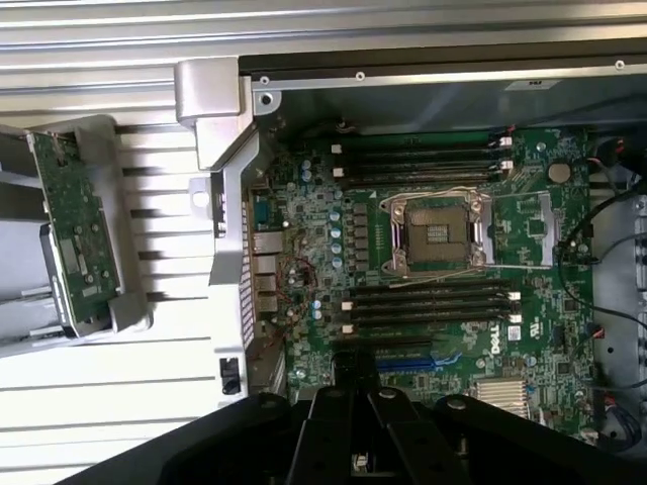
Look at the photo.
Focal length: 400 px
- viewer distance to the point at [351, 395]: 109 mm.
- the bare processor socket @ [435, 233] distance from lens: 357 mm.
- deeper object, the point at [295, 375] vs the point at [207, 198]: The point at [295, 375].
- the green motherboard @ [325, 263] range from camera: 358 mm.
